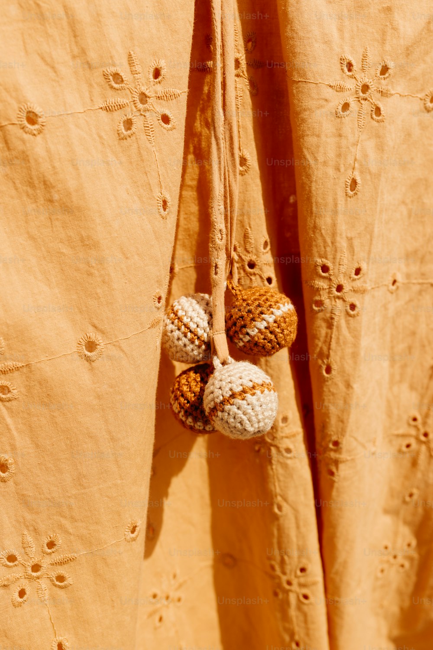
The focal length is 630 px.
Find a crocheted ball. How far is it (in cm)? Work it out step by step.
Pixel: (240, 400)
Edge pixels: (215, 357), (258, 435)
Size in the image = √((258 - 215)² + (435 - 357)²) = 89 px
Actual size ≈ 3.1 cm
Depth = focal length × actual size / size in the image = 630 × 3.1 / 89 = 21.9 cm
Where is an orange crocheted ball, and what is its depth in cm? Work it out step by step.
Pixel: (261, 320)
Edge pixels: (228, 286), (291, 344)
Size in the image = √((291 - 228)² + (344 - 286)²) = 86 px
Actual size ≈ 3.2 cm
Depth = focal length × actual size / size in the image = 630 × 3.2 / 86 = 23.4 cm
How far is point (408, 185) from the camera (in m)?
0.276
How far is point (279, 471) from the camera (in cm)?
28.6
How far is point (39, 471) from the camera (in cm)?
22.6
